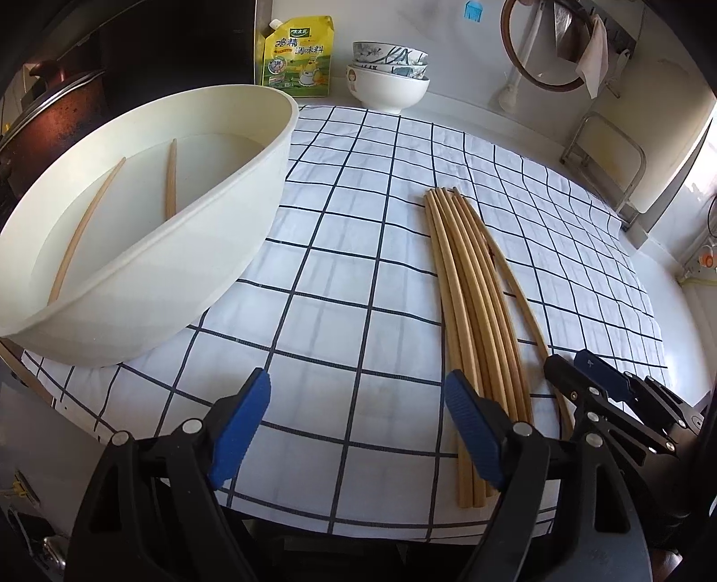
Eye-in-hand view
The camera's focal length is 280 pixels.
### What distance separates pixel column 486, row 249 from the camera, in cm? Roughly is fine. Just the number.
20

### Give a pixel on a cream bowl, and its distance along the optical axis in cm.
column 215, row 251, 11 centimetres

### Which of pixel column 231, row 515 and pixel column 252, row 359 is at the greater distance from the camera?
pixel column 252, row 359

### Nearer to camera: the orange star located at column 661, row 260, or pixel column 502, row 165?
not in frame

